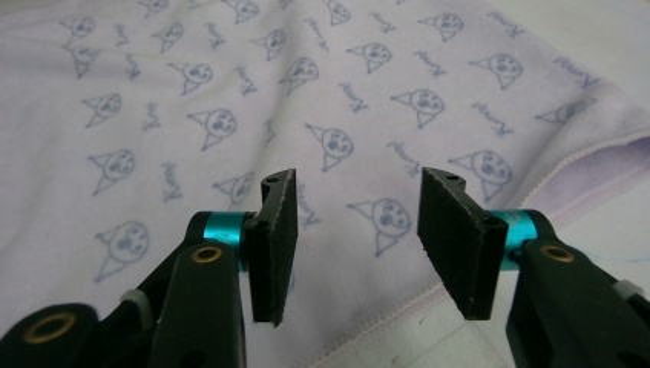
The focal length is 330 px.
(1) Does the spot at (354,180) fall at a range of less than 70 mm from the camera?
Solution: Nope
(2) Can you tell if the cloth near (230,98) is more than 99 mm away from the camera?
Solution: Yep
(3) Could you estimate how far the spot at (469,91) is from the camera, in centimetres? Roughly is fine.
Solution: 20 cm from the camera.
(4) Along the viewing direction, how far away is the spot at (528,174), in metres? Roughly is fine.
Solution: That's 0.17 m.
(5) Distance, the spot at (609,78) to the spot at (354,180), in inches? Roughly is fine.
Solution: The distance is about 7 in.
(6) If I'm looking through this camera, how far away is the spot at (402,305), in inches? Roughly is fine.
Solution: About 6 in from the camera.
